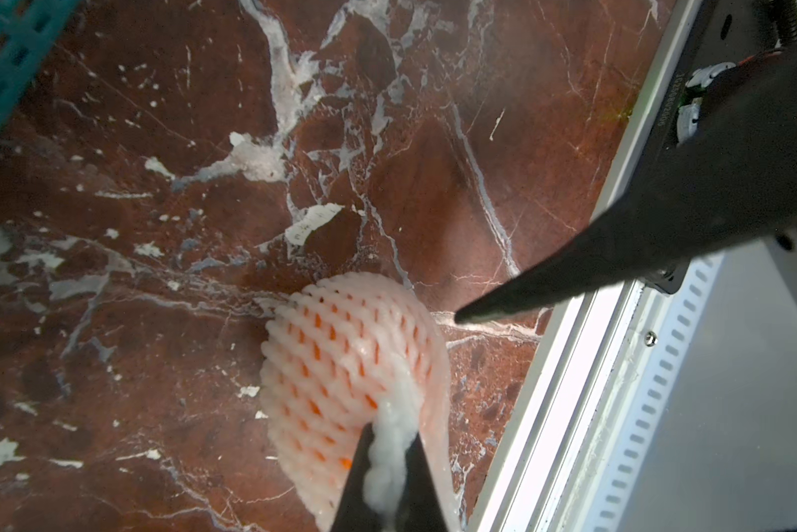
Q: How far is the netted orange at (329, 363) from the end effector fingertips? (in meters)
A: 0.027 meters.
